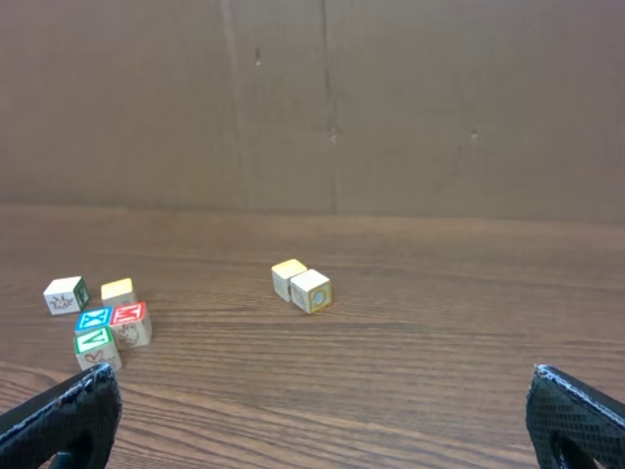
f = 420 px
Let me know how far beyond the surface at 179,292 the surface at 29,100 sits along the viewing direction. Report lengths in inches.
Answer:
about 10.4 inches
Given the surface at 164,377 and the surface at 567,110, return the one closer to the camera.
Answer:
the surface at 164,377
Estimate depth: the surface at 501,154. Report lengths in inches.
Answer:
about 22.0 inches
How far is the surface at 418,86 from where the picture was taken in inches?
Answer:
about 21.8 inches
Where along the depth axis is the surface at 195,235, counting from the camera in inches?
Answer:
about 24.8 inches
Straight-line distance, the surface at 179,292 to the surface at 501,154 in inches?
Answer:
about 17.6 inches
